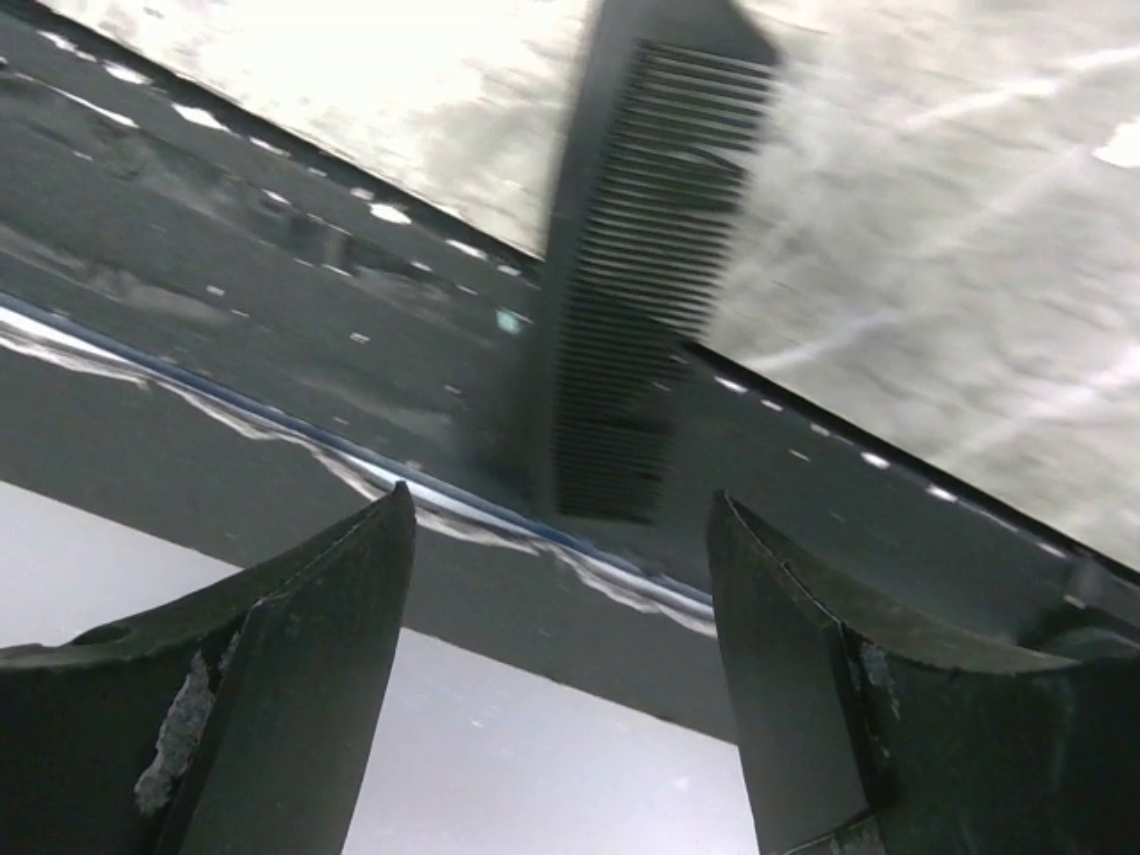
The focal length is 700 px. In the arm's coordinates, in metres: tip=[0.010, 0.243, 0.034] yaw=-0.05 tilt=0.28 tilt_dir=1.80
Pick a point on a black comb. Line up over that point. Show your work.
Black comb: at (663, 138)
Spot straight below the gripper: (569, 449)
Gap right in the picture ≈ 0.017 m
Gap up in the picture ≈ 0.071 m
Picture right, in the arm's axes = (cos(yaw), sin(yaw)) = (cos(-0.05), sin(-0.05)) = (0.999, -0.050)
Picture up, in the arm's axes = (-sin(yaw), cos(yaw)) = (0.050, 0.999)
Move = gap right * picture right + gap up * picture up = 0.017 * (0.999, -0.050) + 0.071 * (0.050, 0.999) = (0.021, 0.070) m
Target = tip + move = (0.010, 0.243) + (0.021, 0.070) = (0.031, 0.313) m
Distance to move = sqrt(0.021^2 + 0.070^2) = 0.073 m
Lined up before moving (within 0.02 m)? 0.073 >= 0.02, so no
